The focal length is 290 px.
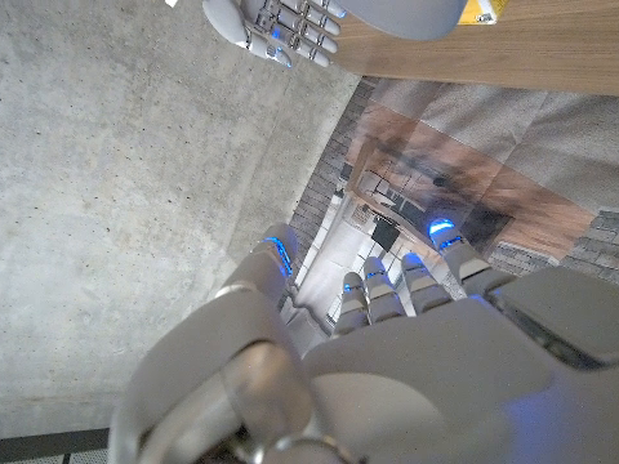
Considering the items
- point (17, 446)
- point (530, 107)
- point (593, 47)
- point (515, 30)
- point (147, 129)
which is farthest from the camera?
point (17, 446)

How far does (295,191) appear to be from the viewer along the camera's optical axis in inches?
42.00

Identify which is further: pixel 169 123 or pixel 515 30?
pixel 169 123

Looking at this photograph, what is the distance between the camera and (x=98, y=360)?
999mm

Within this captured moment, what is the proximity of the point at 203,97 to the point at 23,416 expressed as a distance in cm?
114.2

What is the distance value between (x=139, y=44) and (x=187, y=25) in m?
0.125

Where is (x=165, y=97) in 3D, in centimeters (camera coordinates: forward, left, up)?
(79.2, 38.5, 33.0)

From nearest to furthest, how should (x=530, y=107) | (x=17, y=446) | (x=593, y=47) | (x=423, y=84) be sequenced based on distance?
1. (x=593, y=47)
2. (x=530, y=107)
3. (x=423, y=84)
4. (x=17, y=446)

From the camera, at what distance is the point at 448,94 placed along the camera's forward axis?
0.647m

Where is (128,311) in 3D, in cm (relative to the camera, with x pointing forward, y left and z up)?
(97.5, 61.7, -25.0)

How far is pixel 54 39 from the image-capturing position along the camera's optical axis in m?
0.668

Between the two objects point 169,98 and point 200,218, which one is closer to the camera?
point 169,98

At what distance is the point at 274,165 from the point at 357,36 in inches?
17.45

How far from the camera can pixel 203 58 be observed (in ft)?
2.607

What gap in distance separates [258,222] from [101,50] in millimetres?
587

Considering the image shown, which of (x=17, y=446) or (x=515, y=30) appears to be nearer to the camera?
(x=515, y=30)

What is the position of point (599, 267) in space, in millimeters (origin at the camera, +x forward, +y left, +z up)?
(393, -408, -46)

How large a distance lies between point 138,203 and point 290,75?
57.9 centimetres

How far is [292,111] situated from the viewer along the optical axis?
95.0cm

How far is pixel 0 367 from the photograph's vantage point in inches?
34.15

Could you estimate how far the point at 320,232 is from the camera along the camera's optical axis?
951 millimetres

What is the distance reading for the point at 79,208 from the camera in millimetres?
804

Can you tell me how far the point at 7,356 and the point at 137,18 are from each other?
967mm
